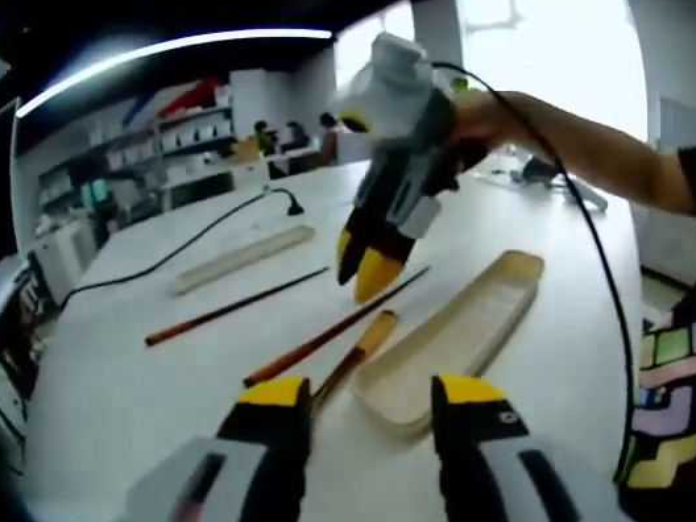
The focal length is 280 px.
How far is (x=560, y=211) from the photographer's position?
44.1 cm

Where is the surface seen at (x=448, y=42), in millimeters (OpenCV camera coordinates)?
(992, -2290, 2068)

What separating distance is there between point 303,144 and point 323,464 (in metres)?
3.687

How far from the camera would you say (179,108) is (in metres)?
3.646

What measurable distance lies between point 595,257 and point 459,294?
24.9 cm

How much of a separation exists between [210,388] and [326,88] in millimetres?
4886

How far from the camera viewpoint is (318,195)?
2.327ft

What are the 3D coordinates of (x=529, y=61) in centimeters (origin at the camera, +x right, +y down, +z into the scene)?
(154.4, -177.3, 154.2)

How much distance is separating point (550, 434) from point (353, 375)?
0.425 ft

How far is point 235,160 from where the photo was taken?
8.944 feet

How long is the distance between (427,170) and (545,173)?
70.9 cm

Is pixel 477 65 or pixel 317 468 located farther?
pixel 477 65

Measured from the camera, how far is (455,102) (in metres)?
0.168

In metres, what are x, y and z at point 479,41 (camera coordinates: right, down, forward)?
(1.226, -2.167, 1.830)

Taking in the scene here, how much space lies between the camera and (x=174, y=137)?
369.2cm

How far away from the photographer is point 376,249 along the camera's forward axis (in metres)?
0.203

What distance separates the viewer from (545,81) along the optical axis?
1.518 metres

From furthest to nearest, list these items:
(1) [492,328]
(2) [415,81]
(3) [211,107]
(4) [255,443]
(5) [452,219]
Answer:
1. (3) [211,107]
2. (5) [452,219]
3. (1) [492,328]
4. (2) [415,81]
5. (4) [255,443]

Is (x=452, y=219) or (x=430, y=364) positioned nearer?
(x=430, y=364)

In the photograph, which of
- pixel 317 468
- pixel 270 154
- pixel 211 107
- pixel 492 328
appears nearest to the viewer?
pixel 317 468

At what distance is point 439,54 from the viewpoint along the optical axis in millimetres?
2227

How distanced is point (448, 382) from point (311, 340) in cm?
13.5

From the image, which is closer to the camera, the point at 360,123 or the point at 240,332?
the point at 360,123
